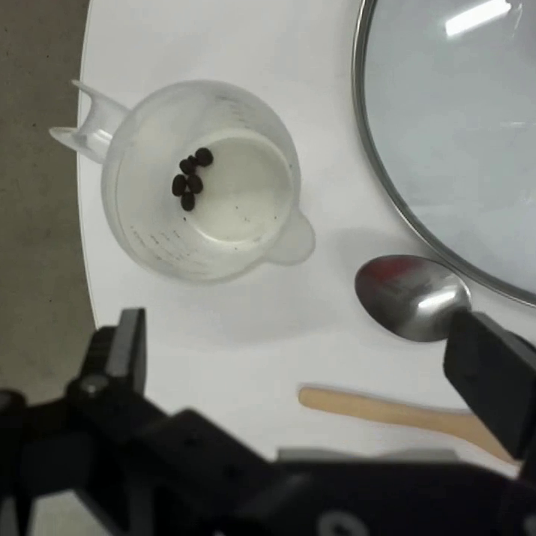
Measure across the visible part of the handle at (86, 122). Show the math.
True size ≈ 3.7 cm
Edge pixels: (73, 149), (101, 94)
Apparent size = √((101 - 73)² + (149 - 94)²) = 62 px
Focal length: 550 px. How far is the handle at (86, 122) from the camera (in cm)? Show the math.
Depth = focal length × true size / apparent size = 550 × 3.7 / 62 = 32.8 cm
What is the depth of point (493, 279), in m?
0.27
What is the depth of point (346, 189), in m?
0.29
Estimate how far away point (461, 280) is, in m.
0.27
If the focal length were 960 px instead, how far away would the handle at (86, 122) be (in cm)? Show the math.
Depth = focal length × true size / apparent size = 960 × 3.7 / 62 = 57.3 cm
